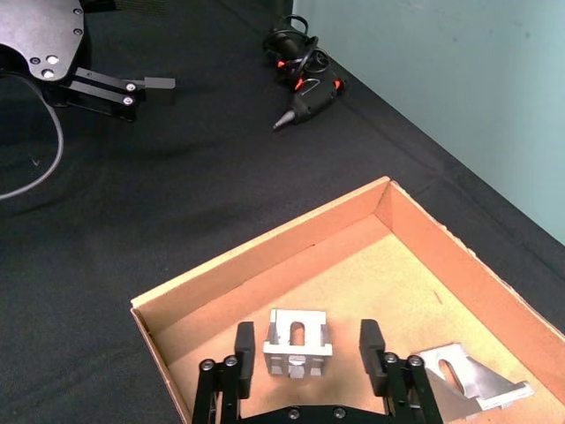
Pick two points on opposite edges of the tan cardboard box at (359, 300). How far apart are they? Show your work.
Physical size ≈ 23.5 cm
Endpoints: (134, 299), (523, 301)
Size in pixels = √((523 − 134)² + (301 − 299)²) = 389 px
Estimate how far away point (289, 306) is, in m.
0.234
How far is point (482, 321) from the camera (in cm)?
24.6
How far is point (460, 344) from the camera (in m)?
0.227
